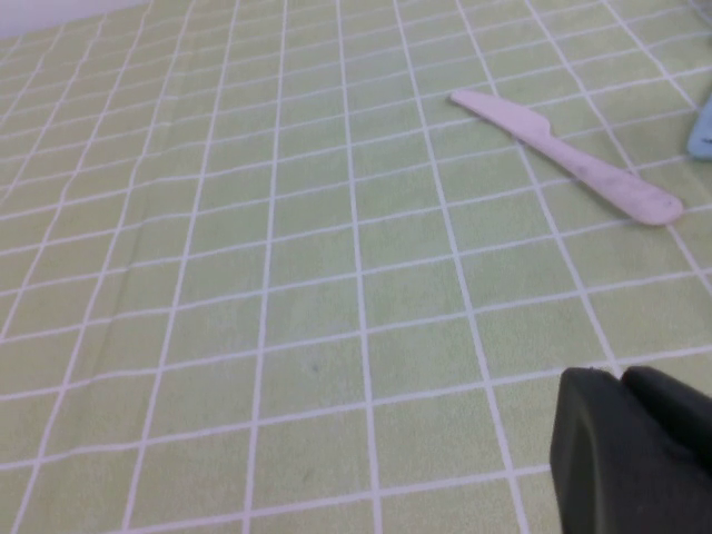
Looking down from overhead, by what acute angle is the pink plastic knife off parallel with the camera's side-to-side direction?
approx. 65 degrees

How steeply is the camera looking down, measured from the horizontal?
approx. 41 degrees

